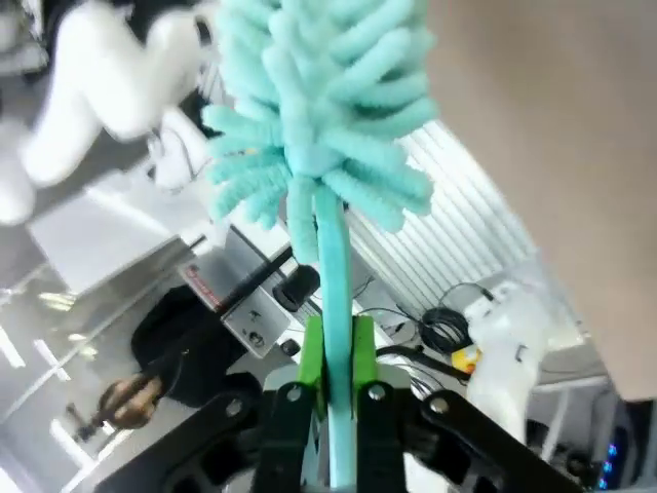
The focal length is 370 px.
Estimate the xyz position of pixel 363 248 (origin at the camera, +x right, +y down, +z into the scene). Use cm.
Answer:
(8.7, -1.4, 90.6)

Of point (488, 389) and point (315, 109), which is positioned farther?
point (488, 389)

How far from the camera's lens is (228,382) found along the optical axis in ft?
5.45

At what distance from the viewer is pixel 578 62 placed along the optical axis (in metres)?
0.29

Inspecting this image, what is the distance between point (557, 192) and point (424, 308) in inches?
21.77

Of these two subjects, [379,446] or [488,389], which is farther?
[488,389]

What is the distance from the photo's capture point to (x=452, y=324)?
2.735 ft

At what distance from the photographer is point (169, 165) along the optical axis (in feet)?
3.31

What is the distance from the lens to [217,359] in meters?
1.61

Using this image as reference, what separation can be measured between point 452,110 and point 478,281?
423 mm

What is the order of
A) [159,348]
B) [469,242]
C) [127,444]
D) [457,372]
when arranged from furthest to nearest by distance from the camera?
[127,444] > [159,348] > [457,372] > [469,242]

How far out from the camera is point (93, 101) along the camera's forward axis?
0.43 meters

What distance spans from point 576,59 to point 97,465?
9.824ft

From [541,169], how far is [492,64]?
13.9 centimetres

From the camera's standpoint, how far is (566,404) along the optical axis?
4.847ft

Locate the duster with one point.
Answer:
(319, 114)

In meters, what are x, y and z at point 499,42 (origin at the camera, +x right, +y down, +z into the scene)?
(0.187, -0.231, 0.330)

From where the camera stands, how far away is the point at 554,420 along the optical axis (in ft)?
4.74
